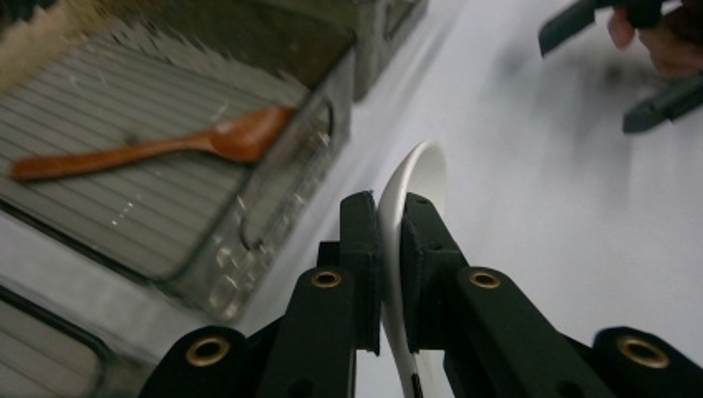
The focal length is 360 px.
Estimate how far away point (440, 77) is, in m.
0.287
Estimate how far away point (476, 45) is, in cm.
30.9
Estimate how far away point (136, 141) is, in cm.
24.1
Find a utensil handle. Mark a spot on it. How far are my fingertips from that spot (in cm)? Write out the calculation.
Where the fingertips would meet: at (382, 222), depth ≈ 11.4 cm
Utensil handle: at (40, 168), depth ≈ 21.8 cm
Forward = object depth − fingertip depth = 21.8 − 11.4 = 10.4 cm
Right of the fingertips ≈ -20.0 cm
Down from the fingertips ≈ -2.6 cm
Straight-line distance = √(forward² + right² + down²) = √(10.4² + (-20.0)² + (-2.6)²) = 22.7 cm
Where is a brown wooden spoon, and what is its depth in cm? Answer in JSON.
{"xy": [241, 138], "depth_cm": 22.3}
